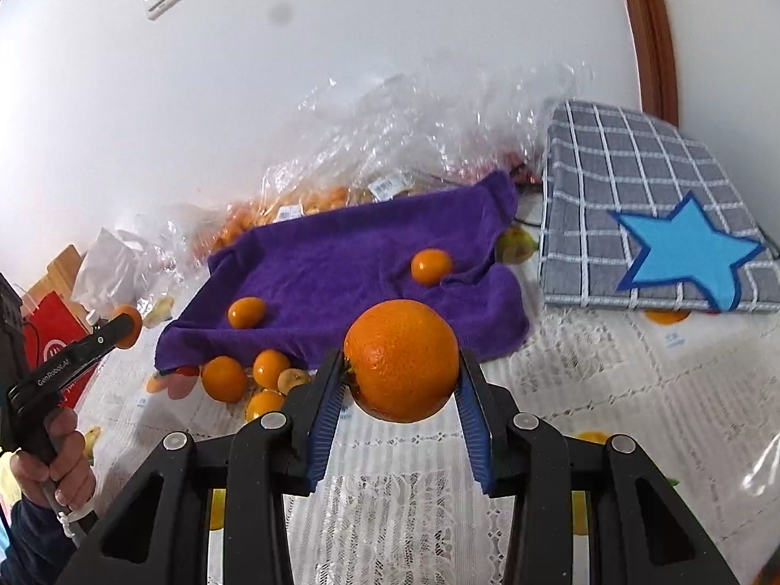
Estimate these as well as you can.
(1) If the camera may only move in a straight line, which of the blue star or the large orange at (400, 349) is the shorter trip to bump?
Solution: the large orange
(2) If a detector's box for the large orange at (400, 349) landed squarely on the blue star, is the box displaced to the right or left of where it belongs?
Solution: right
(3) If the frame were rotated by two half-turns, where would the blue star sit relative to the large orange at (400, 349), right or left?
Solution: right
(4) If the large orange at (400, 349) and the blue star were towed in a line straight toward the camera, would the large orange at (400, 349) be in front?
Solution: yes
